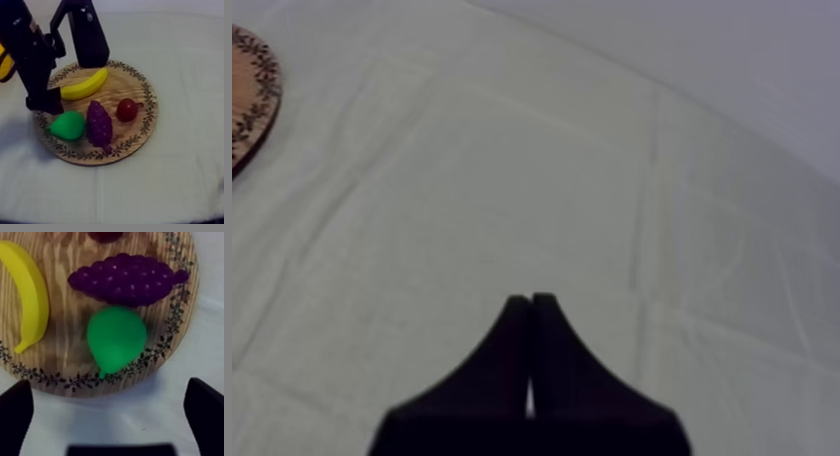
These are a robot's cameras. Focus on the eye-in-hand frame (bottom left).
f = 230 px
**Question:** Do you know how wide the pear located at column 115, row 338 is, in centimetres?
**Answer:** That'd be about 6.9 cm.

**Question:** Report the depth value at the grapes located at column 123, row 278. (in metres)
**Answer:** I'd estimate 0.237 m.

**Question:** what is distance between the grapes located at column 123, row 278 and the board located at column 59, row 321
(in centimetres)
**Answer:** Around 11.9 cm.

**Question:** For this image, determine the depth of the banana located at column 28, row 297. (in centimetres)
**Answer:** 26.7 cm from the camera.

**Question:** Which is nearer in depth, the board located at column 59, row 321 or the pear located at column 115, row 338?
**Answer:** The pear, by the look of it.

